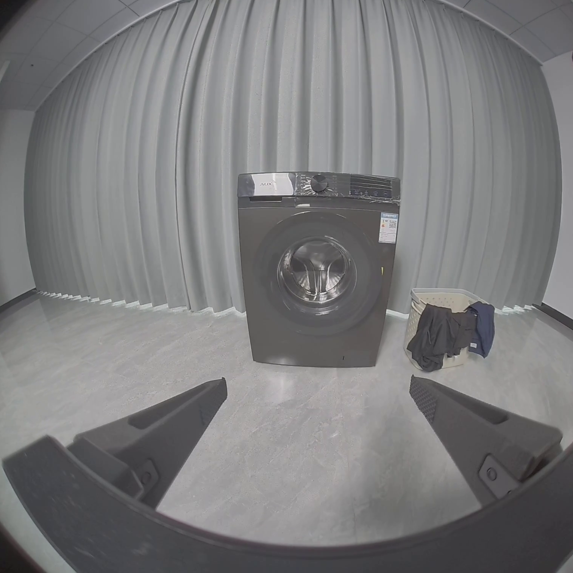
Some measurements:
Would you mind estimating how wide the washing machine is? 58.9 centimeters
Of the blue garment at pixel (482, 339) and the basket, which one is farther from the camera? the basket
